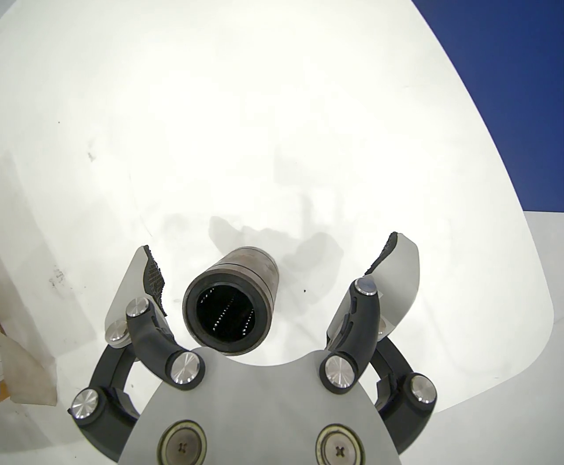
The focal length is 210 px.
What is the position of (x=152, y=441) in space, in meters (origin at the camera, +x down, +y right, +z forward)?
(0.049, -0.026, 0.044)

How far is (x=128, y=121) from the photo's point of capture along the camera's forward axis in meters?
0.19

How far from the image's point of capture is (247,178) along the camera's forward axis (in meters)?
0.18

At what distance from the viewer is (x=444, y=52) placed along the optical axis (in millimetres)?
146

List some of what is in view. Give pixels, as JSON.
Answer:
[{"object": "dark metal cylinder", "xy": [230, 303]}]

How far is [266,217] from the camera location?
17.8cm

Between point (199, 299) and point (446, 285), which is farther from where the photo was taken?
point (446, 285)

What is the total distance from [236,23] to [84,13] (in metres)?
0.16

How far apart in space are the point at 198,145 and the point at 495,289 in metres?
0.28

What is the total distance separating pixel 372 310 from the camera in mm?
75

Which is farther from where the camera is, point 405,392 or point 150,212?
point 150,212

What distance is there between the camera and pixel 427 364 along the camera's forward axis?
6.74 inches

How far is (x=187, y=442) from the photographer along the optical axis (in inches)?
1.76

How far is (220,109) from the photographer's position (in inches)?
6.87

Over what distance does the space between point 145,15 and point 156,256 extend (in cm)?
22.1

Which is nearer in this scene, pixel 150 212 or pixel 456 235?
pixel 456 235

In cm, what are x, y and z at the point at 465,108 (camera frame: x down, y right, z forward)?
(-9.1, 15.2, 14.8)

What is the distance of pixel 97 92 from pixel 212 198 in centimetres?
15.2
